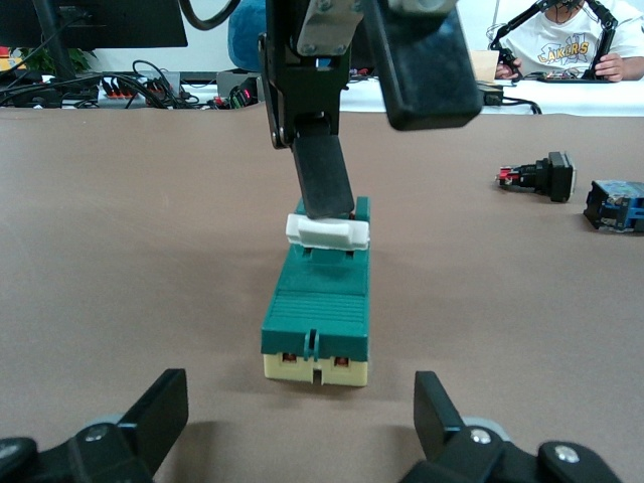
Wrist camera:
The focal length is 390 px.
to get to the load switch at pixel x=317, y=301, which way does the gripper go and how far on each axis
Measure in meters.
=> Right by 0.007 meters, up by 0.038 meters and forward by 0.008 meters.
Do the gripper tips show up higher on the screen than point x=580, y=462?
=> Yes.
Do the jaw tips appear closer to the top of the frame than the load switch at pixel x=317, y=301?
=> No.
